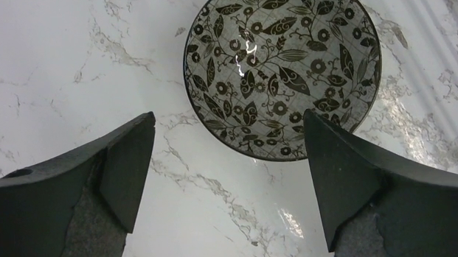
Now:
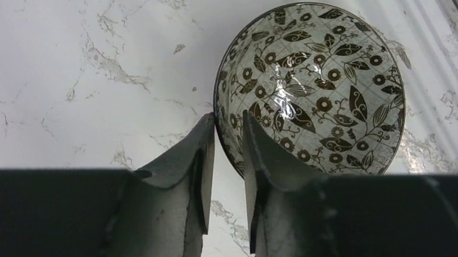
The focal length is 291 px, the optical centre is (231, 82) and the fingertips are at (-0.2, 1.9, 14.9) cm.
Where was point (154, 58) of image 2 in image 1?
[156, 41]
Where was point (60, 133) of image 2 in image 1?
[68, 113]
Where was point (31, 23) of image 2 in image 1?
[43, 9]
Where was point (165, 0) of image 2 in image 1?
out of view
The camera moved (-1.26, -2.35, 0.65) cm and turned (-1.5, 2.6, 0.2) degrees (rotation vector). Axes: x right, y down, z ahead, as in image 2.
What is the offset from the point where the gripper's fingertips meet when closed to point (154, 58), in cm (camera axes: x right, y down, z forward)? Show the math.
Same point in image 1: (156, 41)
Lens distortion: small
Corrected for the turn = (156, 41) rotated by (1.5, -2.6, -0.2) degrees = (141, 33)
Shift in y = 33 - 58 = -25 px
Pixels from centre = 33 - 82 = -49 px
Depth = (focal length × move down - pixels from centre × move ahead) / shift = (291 × (-2.35) - (-49) × 0.65) / (-25) = (-683.85 - (-31.85)) / (-25) = -652 / (-25) = 26.1 cm
Right of the camera = (x - centre x) × depth / focal length = (154 - 231) × 26.1 / 291 = -6.9 cm
Down from the camera = (y - centre y) × depth / focal length = (58 - 82) × 26.1 / 291 = -2.2 cm
Offset = (right, down, depth) - fingertips = (-6.9, -2.2, 26.1) - (-0.2, 1.9, 14.9) = (-6.7, -4.1, 11.2) cm
Between the fingers? no
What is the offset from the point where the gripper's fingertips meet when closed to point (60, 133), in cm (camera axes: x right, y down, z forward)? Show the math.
Same point in image 1: (68, 113)
Lens distortion: small
Corrected for the turn = (68, 113) rotated by (1.5, -2.6, -0.2) degrees = (51, 107)
Shift in y = 107 - 133 = -26 px
Pixels from centre = 107 - 82 = 25 px
Depth = (focal length × move down - pixels from centre × move ahead) / shift = (291 × (-2.35) - 25 × 0.65) / (-26) = (-683.85 - 16.25) / (-26) = -700.1 / (-26) = 26.9 cm
Right of the camera ≈ -16.0 cm
Down from the camera ≈ 4.8 cm
Offset = (right, down, depth) - fingertips = (-16.0, 4.8, 26.9) - (-0.2, 1.9, 14.9) = (-15.8, 2.9, 12.0) cm
Between the fingers? no
